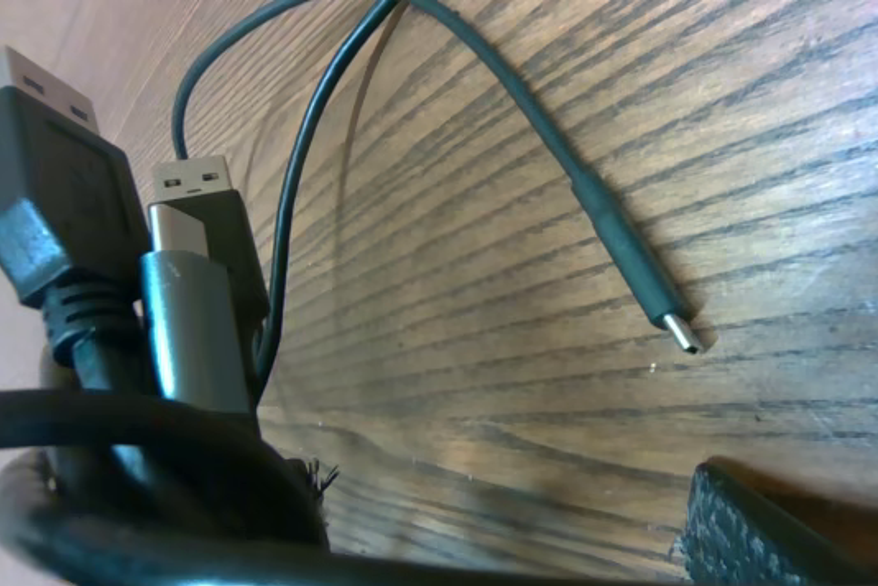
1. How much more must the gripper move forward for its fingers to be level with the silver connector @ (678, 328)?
0.016 m
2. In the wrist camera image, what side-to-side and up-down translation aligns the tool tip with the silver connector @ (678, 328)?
right by 0.031 m / up by 0.024 m
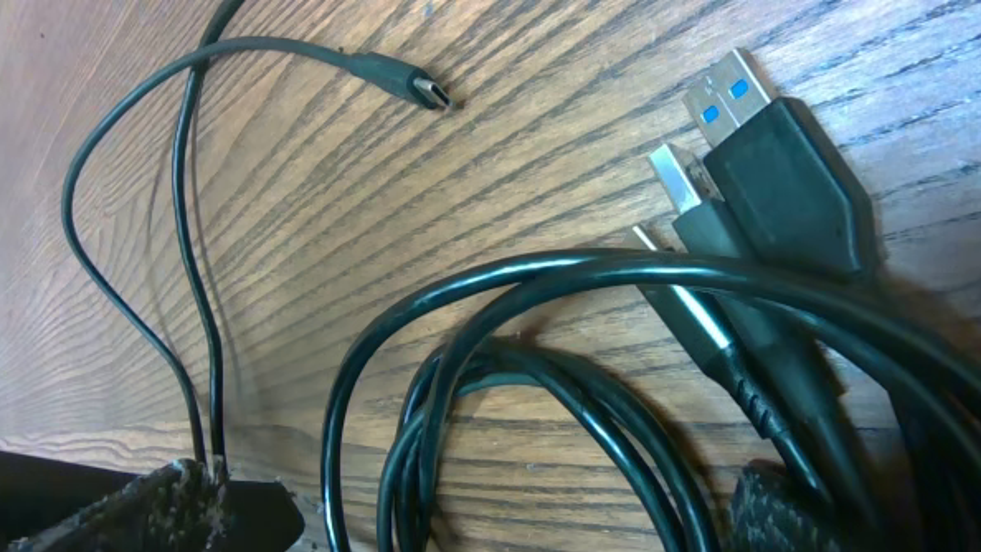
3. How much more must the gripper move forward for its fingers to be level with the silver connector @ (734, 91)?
0.030 m
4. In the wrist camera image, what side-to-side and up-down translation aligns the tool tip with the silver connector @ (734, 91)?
right by 0.046 m / up by 0.065 m
